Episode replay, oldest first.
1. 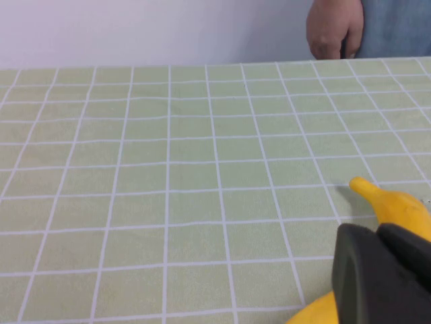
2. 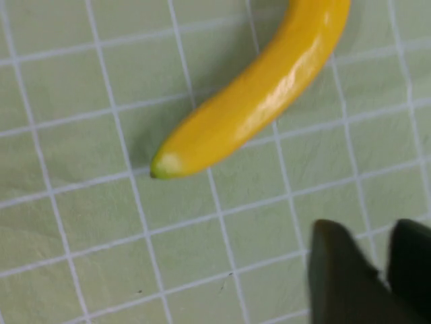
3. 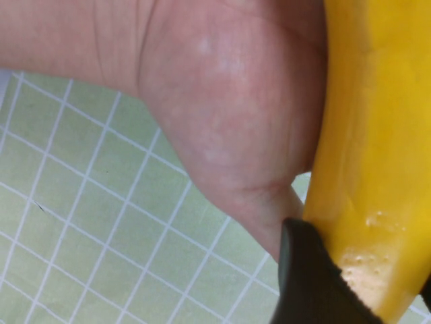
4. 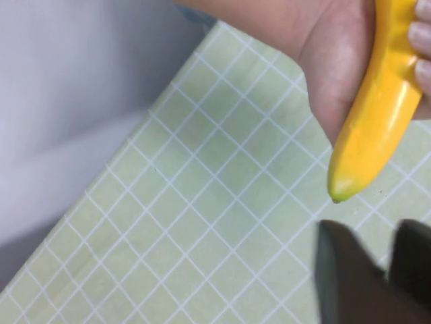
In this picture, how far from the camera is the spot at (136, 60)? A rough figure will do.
approximately 68 cm
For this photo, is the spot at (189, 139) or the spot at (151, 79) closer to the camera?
the spot at (189, 139)
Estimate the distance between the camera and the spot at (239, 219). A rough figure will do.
approximately 50 cm
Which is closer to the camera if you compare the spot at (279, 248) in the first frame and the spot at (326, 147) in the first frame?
the spot at (279, 248) in the first frame
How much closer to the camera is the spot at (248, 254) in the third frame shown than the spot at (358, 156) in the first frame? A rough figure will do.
9 cm
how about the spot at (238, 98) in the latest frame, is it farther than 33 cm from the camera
yes
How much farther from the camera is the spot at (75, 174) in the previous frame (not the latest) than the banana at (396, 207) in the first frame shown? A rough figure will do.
5 cm
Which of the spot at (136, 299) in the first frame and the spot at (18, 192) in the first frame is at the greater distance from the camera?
the spot at (18, 192) in the first frame
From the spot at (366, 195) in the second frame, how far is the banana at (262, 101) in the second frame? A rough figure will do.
approximately 11 cm
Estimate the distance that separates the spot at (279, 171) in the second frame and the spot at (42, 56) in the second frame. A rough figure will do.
approximately 17 cm
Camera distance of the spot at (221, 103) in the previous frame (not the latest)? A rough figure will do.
approximately 11 cm
